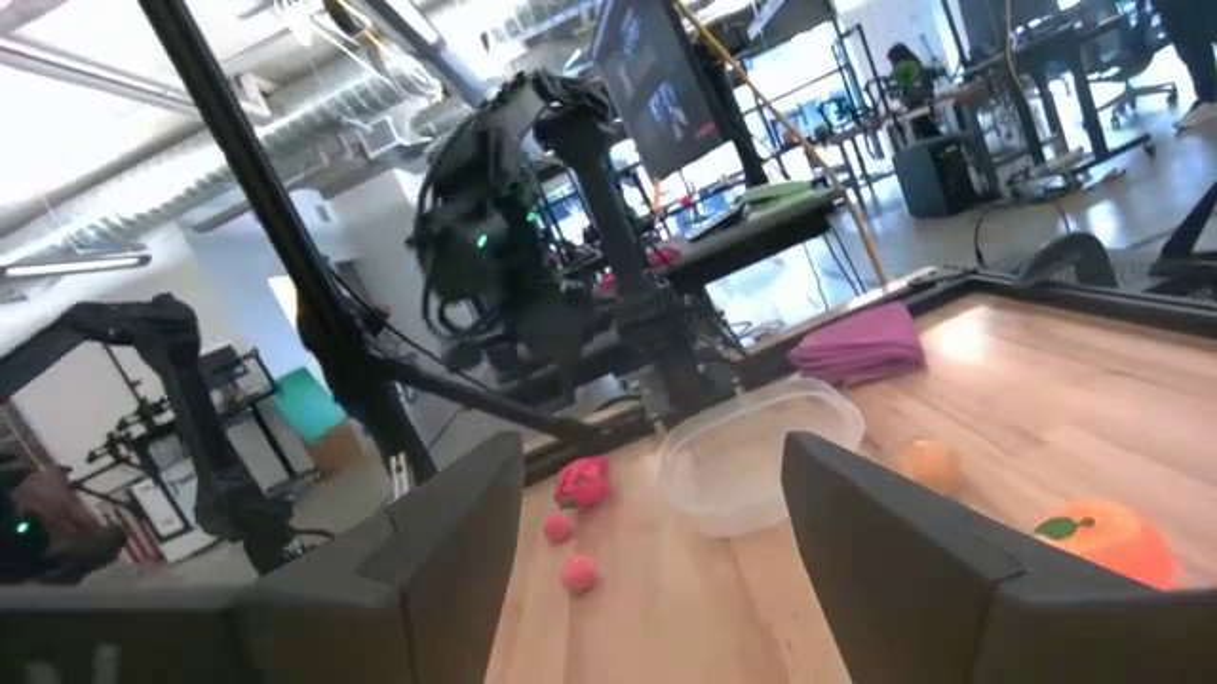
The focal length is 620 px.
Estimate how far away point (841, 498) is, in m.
0.085
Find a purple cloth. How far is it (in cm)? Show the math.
Position in the image: (864, 350)
Opposite edges: (799, 368), (917, 332)
Span in the image = √((917 − 799)² + (368 − 332)²) = 123 px
True span ≈ 12.5 cm
Distance = focal length × true span / span in the image = 620 × 12.5 / 123 = 63.0 cm
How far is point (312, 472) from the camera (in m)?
4.458
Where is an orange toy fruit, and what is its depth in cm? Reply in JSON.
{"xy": [1100, 531], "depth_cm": 28.0}
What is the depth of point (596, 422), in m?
0.823
